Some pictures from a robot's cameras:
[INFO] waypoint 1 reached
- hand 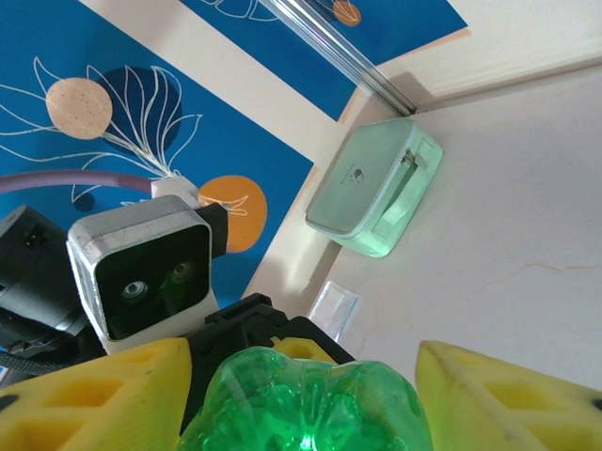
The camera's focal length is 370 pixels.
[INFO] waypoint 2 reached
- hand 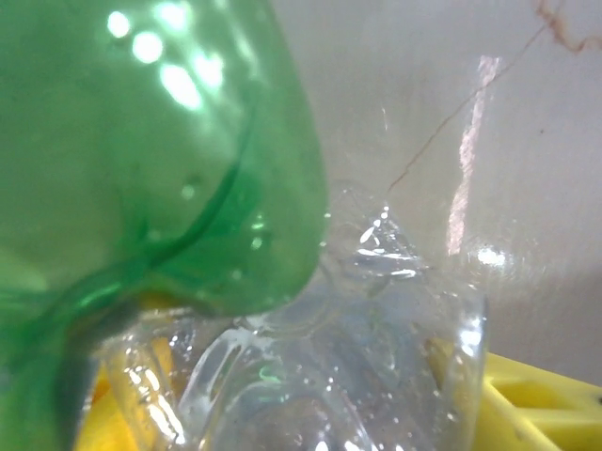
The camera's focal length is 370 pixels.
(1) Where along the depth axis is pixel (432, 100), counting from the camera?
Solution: Roughly 0.070 m from the viewpoint.
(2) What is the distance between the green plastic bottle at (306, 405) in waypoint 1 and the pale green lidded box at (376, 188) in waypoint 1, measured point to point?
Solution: Somewhere around 0.591 m.
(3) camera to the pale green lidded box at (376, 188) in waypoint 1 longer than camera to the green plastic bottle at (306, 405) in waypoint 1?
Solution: Yes
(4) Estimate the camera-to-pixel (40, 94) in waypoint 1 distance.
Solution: About 0.607 m from the camera.
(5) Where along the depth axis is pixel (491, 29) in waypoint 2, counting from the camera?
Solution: I'd estimate 0.063 m.
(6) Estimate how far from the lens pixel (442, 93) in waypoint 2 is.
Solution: 0.069 m or so.
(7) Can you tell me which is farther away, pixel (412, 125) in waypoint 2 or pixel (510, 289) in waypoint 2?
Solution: Pixel (510, 289) in waypoint 2, by depth.
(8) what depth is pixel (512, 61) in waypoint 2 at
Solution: Roughly 0.066 m.
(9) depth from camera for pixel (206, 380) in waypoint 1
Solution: Pixel (206, 380) in waypoint 1 sits about 0.155 m away.
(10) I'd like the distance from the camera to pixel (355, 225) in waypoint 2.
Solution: 0.085 m or so.
